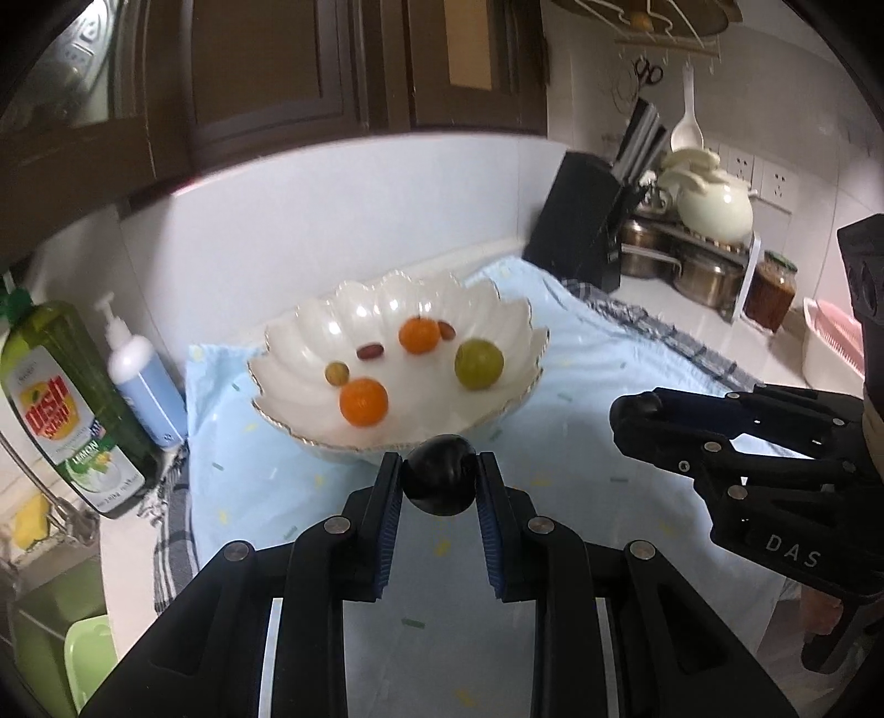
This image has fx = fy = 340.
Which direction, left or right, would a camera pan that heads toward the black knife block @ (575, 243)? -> Right
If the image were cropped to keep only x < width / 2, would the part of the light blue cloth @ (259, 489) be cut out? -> No
